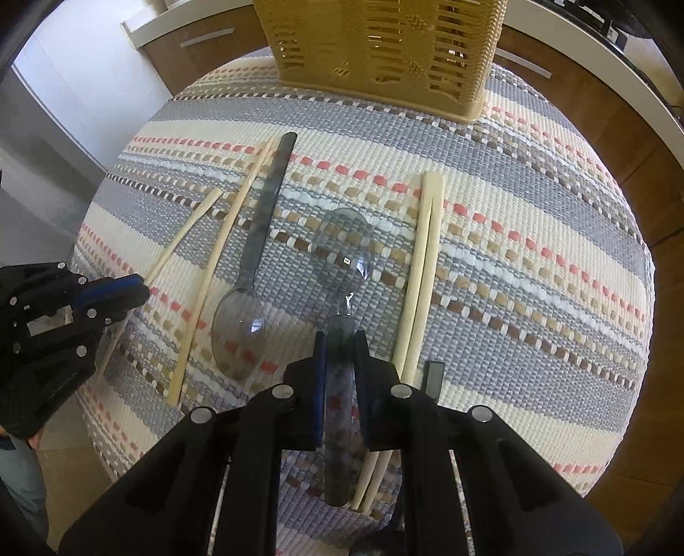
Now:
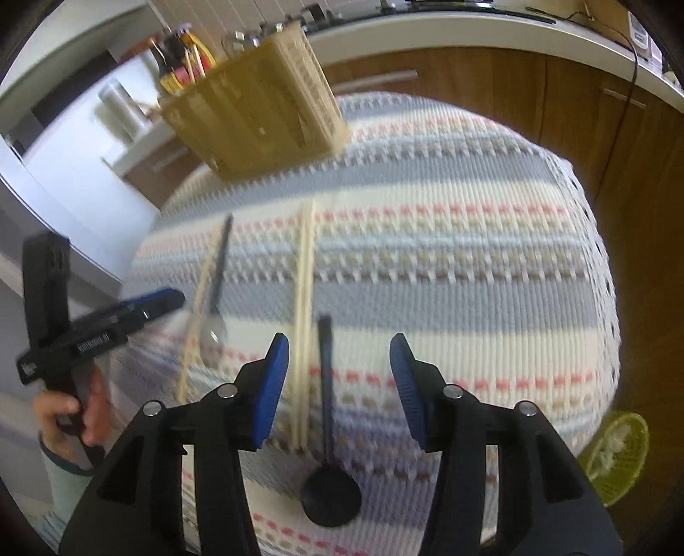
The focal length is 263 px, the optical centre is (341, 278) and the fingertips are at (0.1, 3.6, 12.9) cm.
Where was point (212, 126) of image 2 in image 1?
[319, 6]
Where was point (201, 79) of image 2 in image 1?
out of view
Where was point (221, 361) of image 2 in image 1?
[251, 374]
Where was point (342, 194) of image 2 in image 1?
[479, 188]
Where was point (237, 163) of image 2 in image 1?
[322, 65]
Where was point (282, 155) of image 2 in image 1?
[397, 88]
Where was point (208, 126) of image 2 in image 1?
[312, 3]
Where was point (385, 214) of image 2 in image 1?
[526, 245]
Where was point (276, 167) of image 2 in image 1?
[379, 97]
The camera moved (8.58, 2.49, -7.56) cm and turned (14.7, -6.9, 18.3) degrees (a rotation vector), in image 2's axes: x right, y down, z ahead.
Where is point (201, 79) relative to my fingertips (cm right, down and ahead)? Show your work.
In image 1: out of view, so can't triangulate
Depth: about 16.4 cm
Right of the camera: about -12.8 cm
Down from the camera: about -18.4 cm
Offset = (right, down, depth) - fingertips = (-12.8, -18.4, 16.4) - (0.1, 3.6, 12.9) = (-12.9, -22.0, 3.5) cm
Between the fingers? no
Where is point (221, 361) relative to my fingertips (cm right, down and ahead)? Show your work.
In image 1: (251, 374)
Lens distortion: significant, but it mostly cancels in the depth
Without the rotation = (251, 374) rotated by (-14.7, 6.9, -18.3) degrees = (324, 478)
Disparity in y = 478 - 361 = 117 px
Pixels from centre = 478 - 278 = 200 px
Depth = (focal length * move down - pixels from centre * move ahead) / disparity = (263 * 2.49 - 200 * (-7.56)) / 117 = (654.87 - (-1512)) / 117 = 2166.87 / 117 = 18.5 cm
Right of the camera: about -9.4 cm
Down from the camera: about 6.5 cm
Offset = (right, down, depth) - fingertips = (-9.4, 6.5, 18.5) - (0.1, 3.6, 12.9) = (-9.5, 2.9, 5.6) cm
Between the fingers? no
